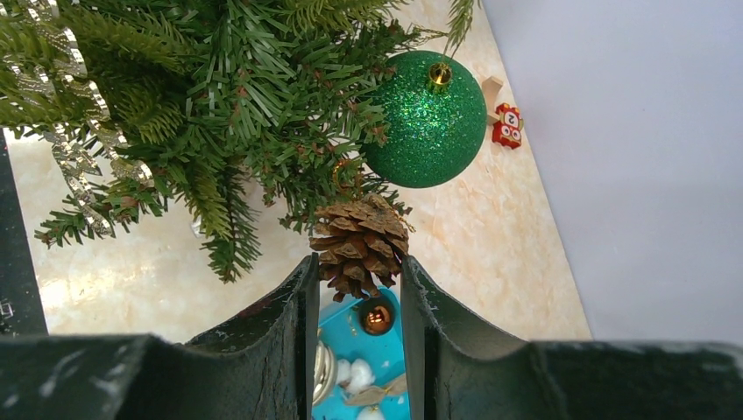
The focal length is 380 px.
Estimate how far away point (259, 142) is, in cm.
16.7
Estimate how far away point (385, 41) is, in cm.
18.4
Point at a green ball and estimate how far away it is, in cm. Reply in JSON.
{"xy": [437, 122], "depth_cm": 18.9}
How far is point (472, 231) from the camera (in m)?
0.583
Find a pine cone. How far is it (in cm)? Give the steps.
Position in the image: (364, 244)
Opposite edges: (349, 203), (375, 297)
Span in the image = √((375 - 349)² + (297 - 203)²) = 98 px
True span ≈ 3.5 cm
Depth = focal length × true span / span in the image = 380 × 3.5 / 98 = 13.6 cm
